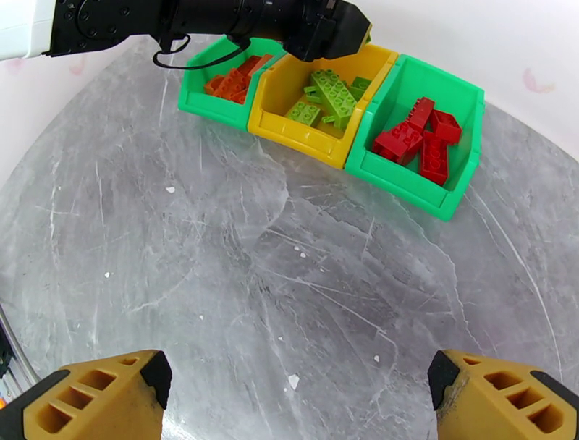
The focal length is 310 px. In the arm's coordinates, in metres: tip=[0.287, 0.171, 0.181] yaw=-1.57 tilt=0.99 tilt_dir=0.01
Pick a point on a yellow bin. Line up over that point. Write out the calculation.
Yellow bin: at (296, 137)
Spot straight below the gripper: (306, 375)
Error right in the image ≈ -0.005 m
Error up in the image ≈ 0.230 m
Image right, in the arm's axes = (cos(yaw), sin(yaw)) = (cos(-1.57), sin(-1.57)) = (0.001, -1.000)
Image up, in the arm's axes = (-sin(yaw), cos(yaw)) = (1.000, 0.001)
Move = error right × image right + error up × image up = -0.005 × (0.001, -1.000) + 0.230 × (1.000, 0.001) = (0.230, 0.005) m
Target = tip + move = (0.287, 0.171) + (0.230, 0.005) = (0.517, 0.176) m
Distance to move = √(0.230² + 0.005²) = 0.230 m
Lined up before moving (within 0.02 m)? 0.230 ≥ 0.02, so no
